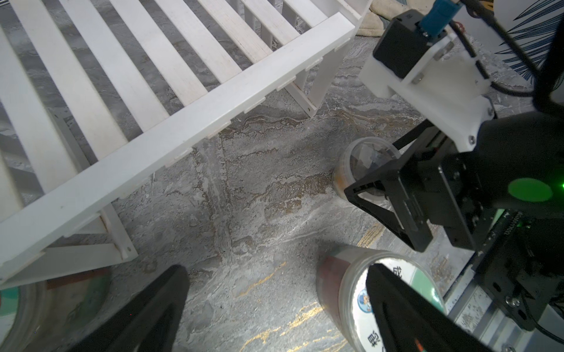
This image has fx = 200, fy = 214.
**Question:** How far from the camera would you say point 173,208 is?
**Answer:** Maybe 24.4cm.

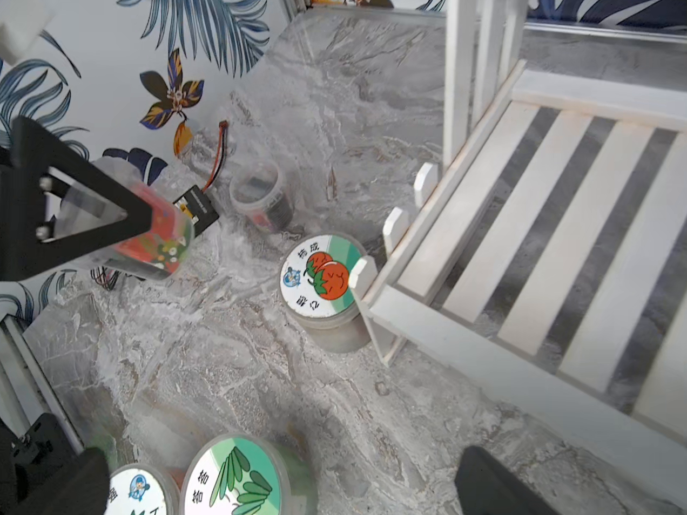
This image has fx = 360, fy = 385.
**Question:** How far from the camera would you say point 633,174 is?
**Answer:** Maybe 26.3cm.

